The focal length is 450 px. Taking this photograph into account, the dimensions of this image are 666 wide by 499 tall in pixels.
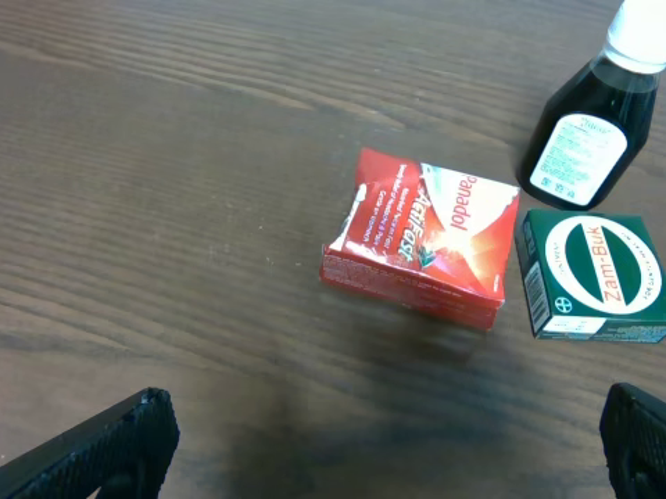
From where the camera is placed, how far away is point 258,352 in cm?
21.0

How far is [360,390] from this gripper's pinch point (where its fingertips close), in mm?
108

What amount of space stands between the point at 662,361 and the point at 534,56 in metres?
0.252

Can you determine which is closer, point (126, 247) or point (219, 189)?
point (126, 247)

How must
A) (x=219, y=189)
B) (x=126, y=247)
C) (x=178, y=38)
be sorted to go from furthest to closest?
(x=178, y=38) > (x=219, y=189) > (x=126, y=247)

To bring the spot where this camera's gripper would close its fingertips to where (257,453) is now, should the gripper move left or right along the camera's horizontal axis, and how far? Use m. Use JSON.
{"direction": "left", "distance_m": 0.039}

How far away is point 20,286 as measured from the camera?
23.1cm

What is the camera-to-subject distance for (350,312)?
8.66 inches

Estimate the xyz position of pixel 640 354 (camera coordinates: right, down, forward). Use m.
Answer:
(0.150, 0.051, 0.204)

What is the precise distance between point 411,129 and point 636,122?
13.3cm

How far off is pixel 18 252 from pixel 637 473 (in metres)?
0.272

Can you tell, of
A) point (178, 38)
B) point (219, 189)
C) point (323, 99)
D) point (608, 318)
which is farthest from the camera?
point (178, 38)

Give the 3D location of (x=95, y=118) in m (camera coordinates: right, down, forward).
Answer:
(-0.149, -0.083, 0.298)

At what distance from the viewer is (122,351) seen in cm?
21.1

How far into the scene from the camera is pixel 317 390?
0.199 m

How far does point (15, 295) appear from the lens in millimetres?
228

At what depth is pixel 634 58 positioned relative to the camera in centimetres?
18.2

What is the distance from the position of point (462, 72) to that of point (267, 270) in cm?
21.6

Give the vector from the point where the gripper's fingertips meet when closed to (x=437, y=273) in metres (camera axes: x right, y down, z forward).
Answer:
(0.038, -0.023, 0.104)

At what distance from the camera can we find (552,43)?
354 mm

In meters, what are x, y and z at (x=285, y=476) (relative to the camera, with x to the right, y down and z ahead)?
(-0.019, 0.090, 0.180)

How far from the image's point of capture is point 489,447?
18.4 cm

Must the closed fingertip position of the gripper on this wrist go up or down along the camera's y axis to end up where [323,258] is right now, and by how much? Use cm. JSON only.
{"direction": "up", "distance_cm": 3.0}

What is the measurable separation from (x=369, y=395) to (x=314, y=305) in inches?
2.01

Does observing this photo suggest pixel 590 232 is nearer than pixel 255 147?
Yes

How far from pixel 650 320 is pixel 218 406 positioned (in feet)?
0.639

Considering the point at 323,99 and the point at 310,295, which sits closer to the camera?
the point at 310,295
